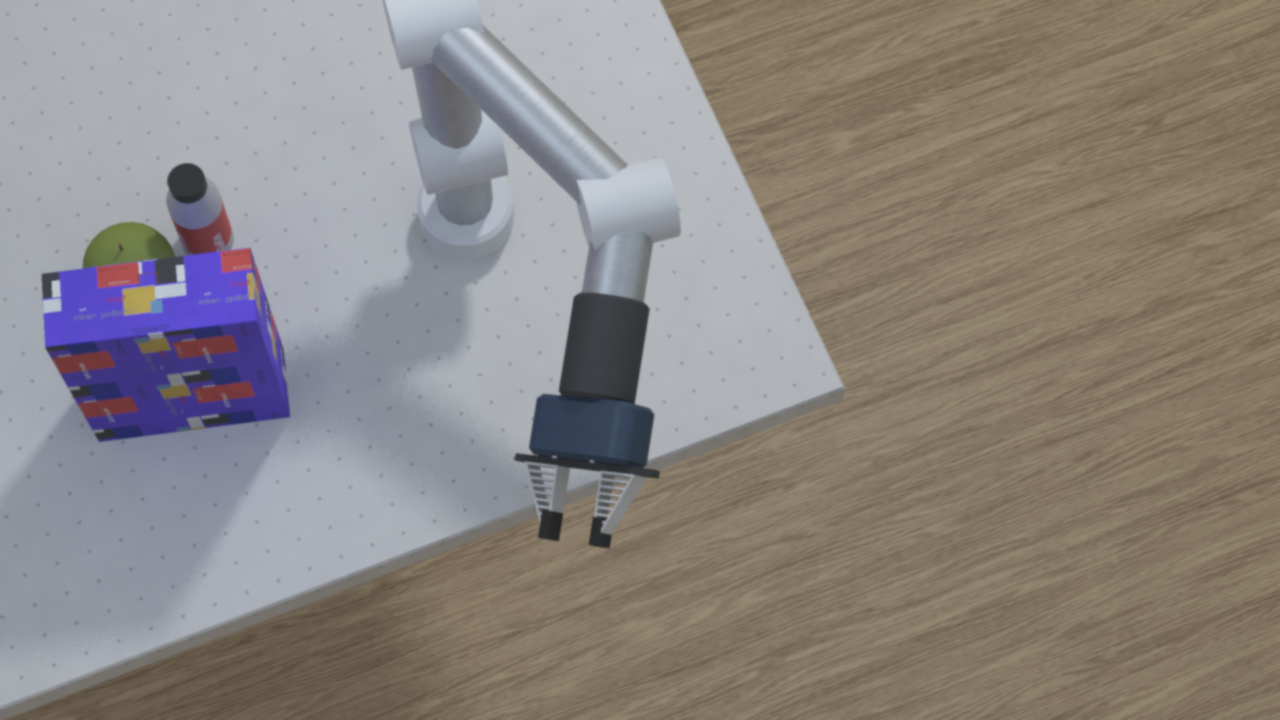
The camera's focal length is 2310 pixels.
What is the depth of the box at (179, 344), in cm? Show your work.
Real size ≈ 17.5 cm
Edge pixels: (52, 360), (277, 332)
Size in the image = √((277 - 52)² + (360 - 332)²) = 227 px
Distance = focal length · real size / size in the image = 2310 · 17.5 / 227 = 178.1 cm
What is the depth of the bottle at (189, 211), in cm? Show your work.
Real size ≈ 4.3 cm
Edge pixels: (171, 218), (222, 201)
Size in the image = √((222 - 171)² + (218 - 201)²) = 54 px
Distance = focal length · real size / size in the image = 2310 · 4.3 / 54 = 183.9 cm
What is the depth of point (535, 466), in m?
1.735
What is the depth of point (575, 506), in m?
2.862
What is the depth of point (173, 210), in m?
1.864
